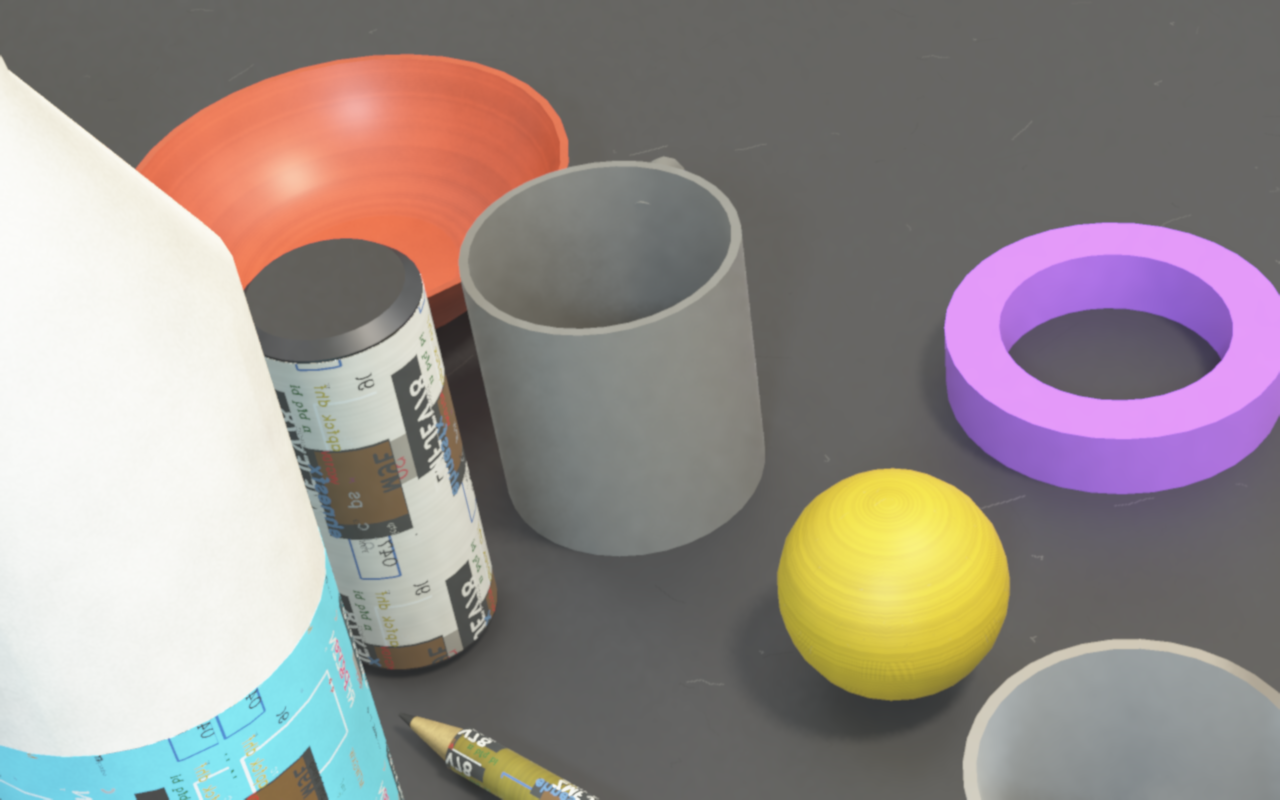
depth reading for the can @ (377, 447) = 57 cm
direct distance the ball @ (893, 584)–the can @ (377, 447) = 15 cm
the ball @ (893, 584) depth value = 56 cm
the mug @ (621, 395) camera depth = 62 cm
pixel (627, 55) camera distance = 89 cm
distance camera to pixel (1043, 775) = 50 cm
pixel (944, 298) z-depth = 74 cm
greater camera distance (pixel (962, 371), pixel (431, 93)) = Pixel (431, 93)
